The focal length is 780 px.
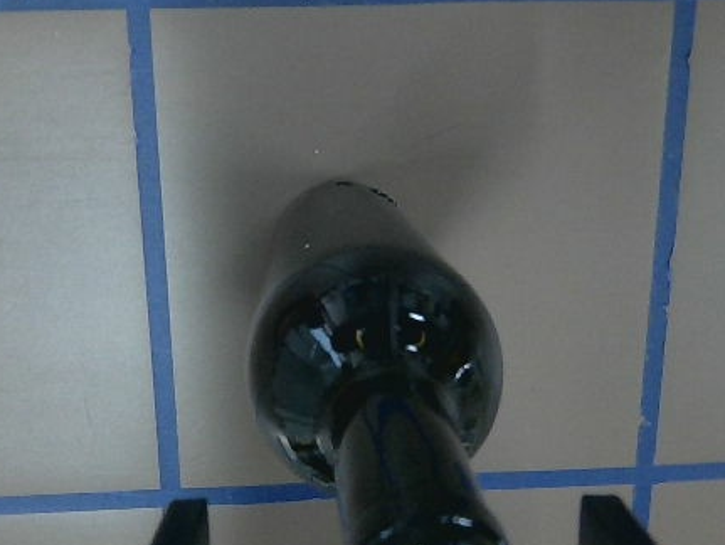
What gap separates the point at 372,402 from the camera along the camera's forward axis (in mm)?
175

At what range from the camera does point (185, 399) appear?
375mm

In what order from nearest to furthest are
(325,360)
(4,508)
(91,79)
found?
(325,360)
(91,79)
(4,508)

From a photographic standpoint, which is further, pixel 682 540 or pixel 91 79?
pixel 682 540

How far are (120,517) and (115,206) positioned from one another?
15.8cm

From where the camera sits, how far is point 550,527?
0.412 m

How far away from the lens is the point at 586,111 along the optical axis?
356 millimetres

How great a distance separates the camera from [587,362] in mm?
389

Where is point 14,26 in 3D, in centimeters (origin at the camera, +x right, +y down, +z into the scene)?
(-14.9, -10.5, 32.4)

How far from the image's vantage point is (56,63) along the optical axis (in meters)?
0.329

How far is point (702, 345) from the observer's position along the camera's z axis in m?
0.392

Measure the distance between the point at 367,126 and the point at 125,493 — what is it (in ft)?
0.706

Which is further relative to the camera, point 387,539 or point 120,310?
point 120,310

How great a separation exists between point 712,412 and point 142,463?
0.286 metres

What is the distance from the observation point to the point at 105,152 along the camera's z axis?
341mm

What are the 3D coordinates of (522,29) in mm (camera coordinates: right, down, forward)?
(71, -108, 344)

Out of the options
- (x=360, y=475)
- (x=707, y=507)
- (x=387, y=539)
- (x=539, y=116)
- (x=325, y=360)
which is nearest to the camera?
(x=387, y=539)

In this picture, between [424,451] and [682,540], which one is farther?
[682,540]

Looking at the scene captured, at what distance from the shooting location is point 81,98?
33.4 cm

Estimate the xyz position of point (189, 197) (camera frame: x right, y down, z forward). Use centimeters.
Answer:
(-7.9, -3.4, 35.0)

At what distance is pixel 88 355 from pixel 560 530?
0.255m

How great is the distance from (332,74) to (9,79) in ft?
0.460

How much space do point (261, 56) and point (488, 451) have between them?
22.2 cm
